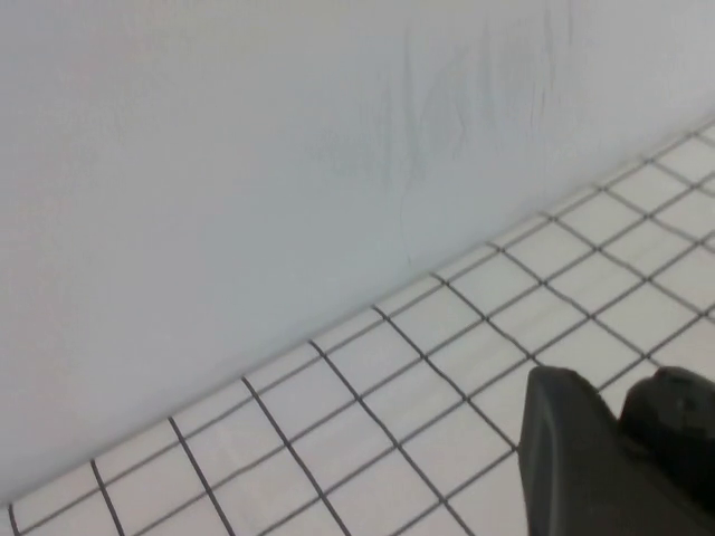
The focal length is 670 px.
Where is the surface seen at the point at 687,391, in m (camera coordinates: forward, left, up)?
(0.102, -0.050, -0.017)

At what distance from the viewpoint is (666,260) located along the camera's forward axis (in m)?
0.440

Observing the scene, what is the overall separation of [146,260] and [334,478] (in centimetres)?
15.2

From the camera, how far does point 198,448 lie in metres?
0.392

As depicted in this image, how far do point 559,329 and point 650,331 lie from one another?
5.1cm

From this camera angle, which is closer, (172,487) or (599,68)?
(172,487)

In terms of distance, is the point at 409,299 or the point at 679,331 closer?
the point at 679,331

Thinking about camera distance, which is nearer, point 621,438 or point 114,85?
point 621,438

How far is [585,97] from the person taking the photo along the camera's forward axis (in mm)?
467

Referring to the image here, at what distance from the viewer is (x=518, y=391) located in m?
0.385

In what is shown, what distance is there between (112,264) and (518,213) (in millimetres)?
288

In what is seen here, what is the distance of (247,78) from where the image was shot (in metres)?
0.324

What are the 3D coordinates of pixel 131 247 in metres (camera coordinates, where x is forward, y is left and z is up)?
(0.341, 0.110, 0.015)

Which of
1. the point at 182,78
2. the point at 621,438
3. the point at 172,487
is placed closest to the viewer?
the point at 621,438

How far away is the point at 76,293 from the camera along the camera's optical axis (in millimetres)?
338

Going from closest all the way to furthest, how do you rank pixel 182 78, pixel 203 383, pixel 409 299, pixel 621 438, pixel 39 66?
pixel 621 438, pixel 39 66, pixel 182 78, pixel 203 383, pixel 409 299

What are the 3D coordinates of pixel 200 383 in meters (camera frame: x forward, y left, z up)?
(0.416, 0.092, -0.065)

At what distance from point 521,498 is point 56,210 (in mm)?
261

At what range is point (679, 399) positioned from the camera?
0.336 ft

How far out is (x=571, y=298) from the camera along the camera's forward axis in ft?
1.412

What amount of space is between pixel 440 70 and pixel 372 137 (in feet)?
0.177

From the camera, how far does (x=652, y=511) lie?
0.223ft

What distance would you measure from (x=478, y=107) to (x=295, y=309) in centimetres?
16.9
